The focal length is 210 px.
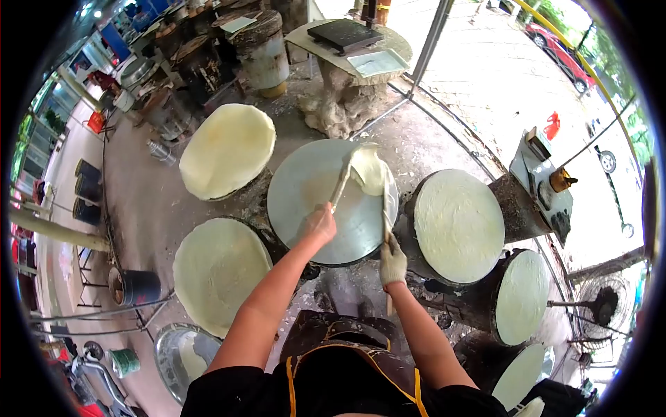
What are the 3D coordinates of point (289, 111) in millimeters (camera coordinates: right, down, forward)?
(-405, -898, 1730)

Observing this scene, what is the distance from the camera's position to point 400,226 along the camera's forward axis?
34.37 inches

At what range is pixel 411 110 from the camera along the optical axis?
1.752 metres

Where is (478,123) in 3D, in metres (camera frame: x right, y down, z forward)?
(1.706, -1.046, 1.950)

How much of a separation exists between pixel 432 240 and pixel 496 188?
2.118 ft

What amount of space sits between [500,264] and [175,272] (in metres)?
1.201

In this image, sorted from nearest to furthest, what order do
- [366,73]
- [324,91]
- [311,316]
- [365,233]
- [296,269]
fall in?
[296,269]
[365,233]
[311,316]
[366,73]
[324,91]

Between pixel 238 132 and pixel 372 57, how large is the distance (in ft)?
2.680

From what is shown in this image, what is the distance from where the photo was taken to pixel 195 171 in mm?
620

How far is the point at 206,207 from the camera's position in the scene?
1502 millimetres

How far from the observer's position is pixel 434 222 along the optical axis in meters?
0.623

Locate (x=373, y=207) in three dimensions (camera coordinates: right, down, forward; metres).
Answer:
(0.113, -0.012, 0.620)

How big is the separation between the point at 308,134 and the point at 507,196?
4.948ft

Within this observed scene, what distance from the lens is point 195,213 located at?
57.25 inches

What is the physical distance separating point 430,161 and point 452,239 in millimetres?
1214

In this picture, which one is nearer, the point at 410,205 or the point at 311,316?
the point at 410,205

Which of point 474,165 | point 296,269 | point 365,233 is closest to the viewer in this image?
point 296,269

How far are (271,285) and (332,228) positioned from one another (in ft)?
0.687

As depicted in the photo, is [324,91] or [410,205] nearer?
[410,205]

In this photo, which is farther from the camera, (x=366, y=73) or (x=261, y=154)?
(x=366, y=73)

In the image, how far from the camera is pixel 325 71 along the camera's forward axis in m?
1.168

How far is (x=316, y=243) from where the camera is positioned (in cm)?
46.4

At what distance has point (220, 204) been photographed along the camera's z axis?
1514 millimetres
